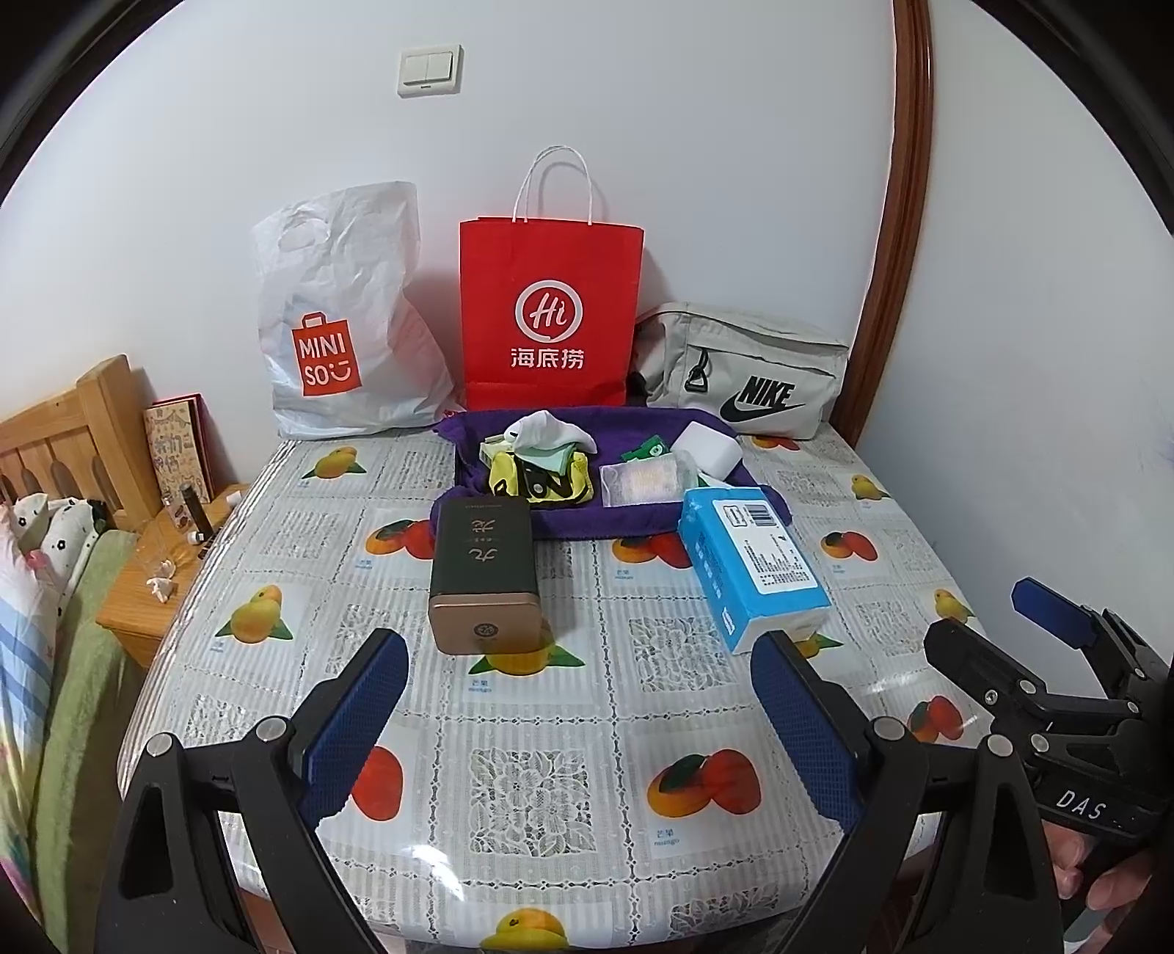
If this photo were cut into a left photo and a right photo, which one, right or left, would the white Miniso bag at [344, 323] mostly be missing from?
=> right
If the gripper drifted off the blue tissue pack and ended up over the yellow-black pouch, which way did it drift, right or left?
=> left
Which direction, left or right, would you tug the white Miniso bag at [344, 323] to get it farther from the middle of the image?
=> left
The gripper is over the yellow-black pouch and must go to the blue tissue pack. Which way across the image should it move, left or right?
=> right
